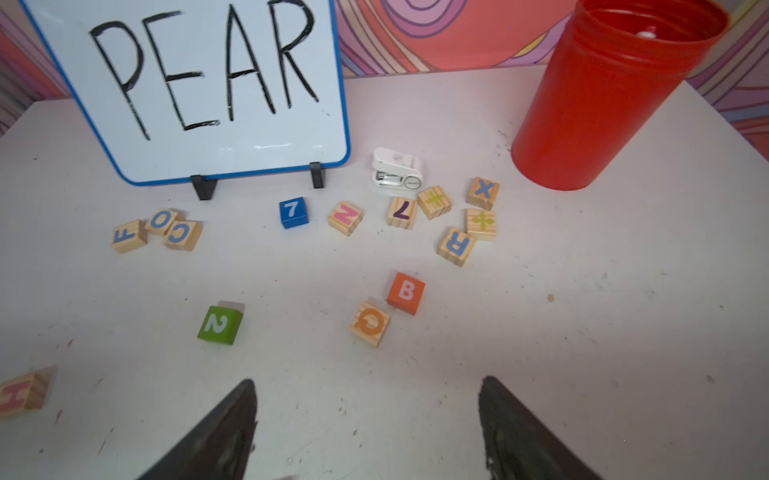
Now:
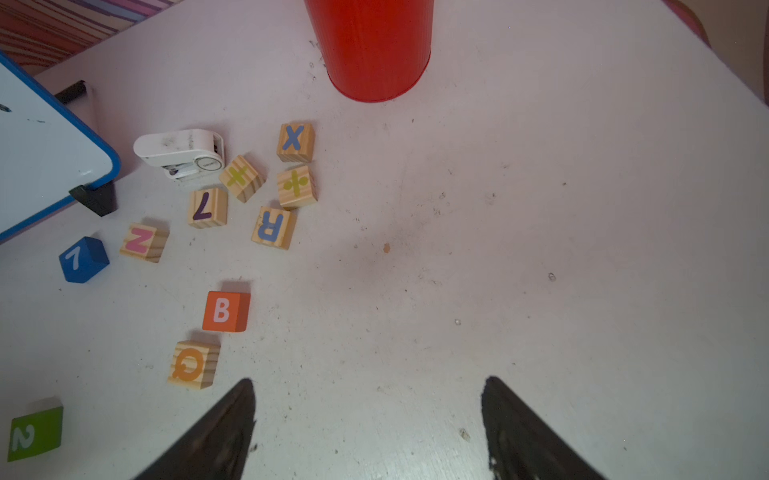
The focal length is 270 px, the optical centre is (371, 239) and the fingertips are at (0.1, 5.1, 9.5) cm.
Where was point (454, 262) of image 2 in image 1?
[613, 332]
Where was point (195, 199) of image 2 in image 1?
[397, 203]
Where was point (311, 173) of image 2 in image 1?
[494, 218]
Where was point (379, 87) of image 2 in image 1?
[556, 179]
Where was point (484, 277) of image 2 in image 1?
[641, 355]
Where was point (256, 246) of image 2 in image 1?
[435, 254]
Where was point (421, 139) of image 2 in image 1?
[587, 227]
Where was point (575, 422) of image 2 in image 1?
out of view
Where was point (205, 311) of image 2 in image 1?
[392, 286]
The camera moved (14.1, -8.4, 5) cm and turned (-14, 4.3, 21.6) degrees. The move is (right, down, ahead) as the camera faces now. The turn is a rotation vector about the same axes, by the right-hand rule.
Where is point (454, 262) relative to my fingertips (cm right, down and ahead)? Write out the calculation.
Match in image 1: (613, 332)
Lens distortion: small
Without the rotation = (613, 332) rotated by (14, -4.3, -21.6) degrees = (580, 177)
Parallax in x = 580 - 454 = 126 px
Pixels from centre = 580 - 371 = 209 px
Depth = (focal length * move right - pixels from centre * move ahead) / parallax = (270 * 14.1 - 209 * 5) / 126 = (3807 - 1045) / 126 = 2762 / 126 = 21.9 cm
Right of the camera: about 6.8 cm
Down from the camera: about 1.7 cm
Offset = (right, down, depth) - fingertips = (6.8, 1.7, 21.9) - (0.1, 5.1, 9.5) = (6.7, -3.4, 12.4) cm
Between the fingers? no
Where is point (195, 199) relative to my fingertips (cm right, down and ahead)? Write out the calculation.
Match in image 1: (397, 203)
Lens distortion: small
Without the rotation = (397, 203) rotated by (14, -4.3, -21.6) degrees = (349, 130)
Parallax in x = 349 - 195 = 154 px
Pixels from centre = 349 - 371 = -22 px
Depth = (focal length * move right - pixels from centre * move ahead) / parallax = (270 * 14.1 - (-22) * 5) / 154 = (3807 - (-110)) / 154 = 3917 / 154 = 25.4 cm
Right of the camera: about -16.6 cm
Down from the camera: about -3.5 cm
Offset = (right, down, depth) - fingertips = (-16.6, -3.5, 25.4) - (0.1, 5.1, 9.5) = (-16.7, -8.6, 15.9) cm
Between the fingers? no
